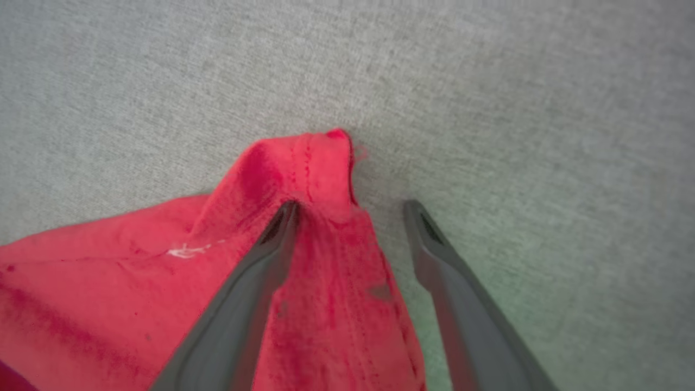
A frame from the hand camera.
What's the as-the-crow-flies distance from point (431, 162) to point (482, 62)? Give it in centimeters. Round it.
4 centimetres
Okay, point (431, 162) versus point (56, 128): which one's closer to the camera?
Point (431, 162)
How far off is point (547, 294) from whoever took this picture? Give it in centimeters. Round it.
9 centimetres
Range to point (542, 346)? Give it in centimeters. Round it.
9 centimetres
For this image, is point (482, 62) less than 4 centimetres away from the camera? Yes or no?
No
